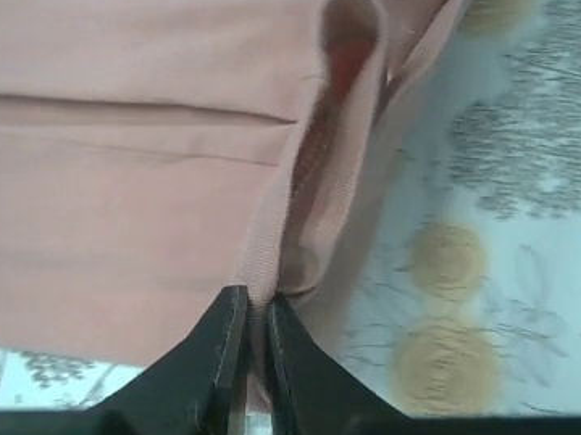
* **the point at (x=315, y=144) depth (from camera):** 17.0 centimetres
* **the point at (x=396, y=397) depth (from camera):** 23.7 centimetres
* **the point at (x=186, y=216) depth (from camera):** 25.9 centimetres
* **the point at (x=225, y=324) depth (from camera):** 11.8 centimetres
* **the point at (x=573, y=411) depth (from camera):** 22.4 centimetres
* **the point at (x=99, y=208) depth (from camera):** 26.8 centimetres
